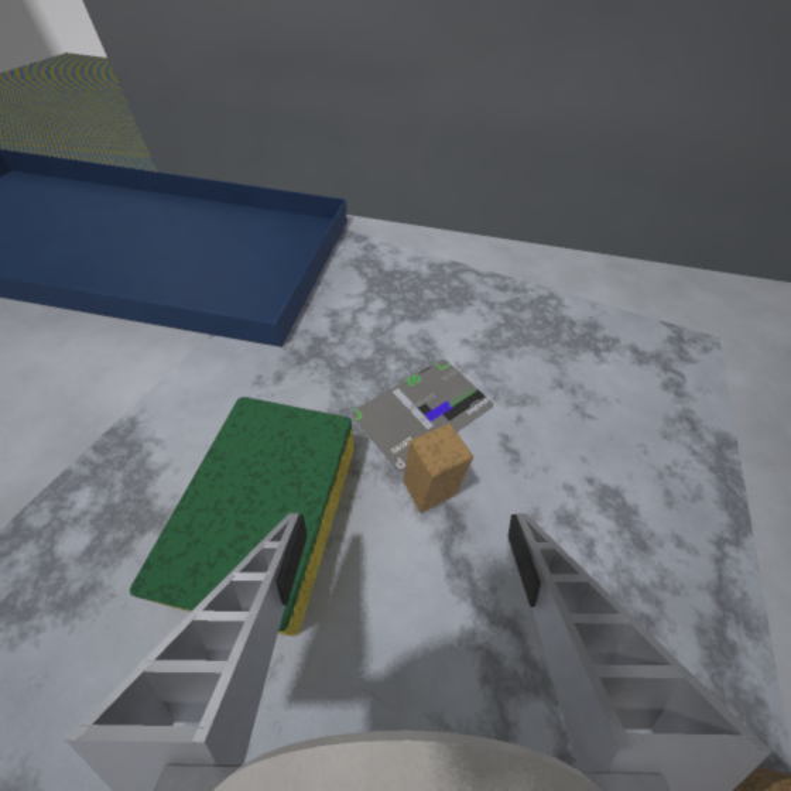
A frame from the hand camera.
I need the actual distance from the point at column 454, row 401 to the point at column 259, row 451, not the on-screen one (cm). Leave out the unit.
13
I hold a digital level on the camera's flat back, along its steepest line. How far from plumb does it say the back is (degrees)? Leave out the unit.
53
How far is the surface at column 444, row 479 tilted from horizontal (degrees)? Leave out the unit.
90
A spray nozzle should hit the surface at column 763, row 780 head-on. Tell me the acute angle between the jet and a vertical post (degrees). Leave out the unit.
90
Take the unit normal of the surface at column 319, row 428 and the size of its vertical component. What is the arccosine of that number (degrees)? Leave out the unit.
0
